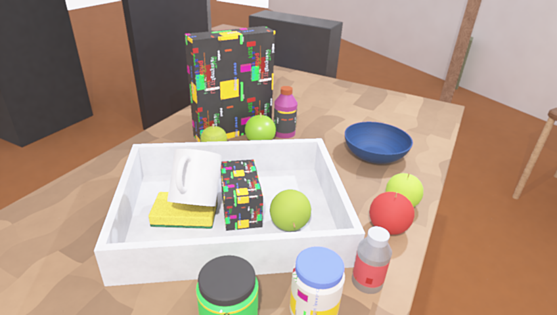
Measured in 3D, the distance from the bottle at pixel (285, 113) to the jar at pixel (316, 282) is 21.4 in.
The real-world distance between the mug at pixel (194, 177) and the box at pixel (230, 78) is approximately 13.6 in.
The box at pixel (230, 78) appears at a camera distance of 35.5 in.
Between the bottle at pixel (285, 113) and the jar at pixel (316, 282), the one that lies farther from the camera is the bottle.
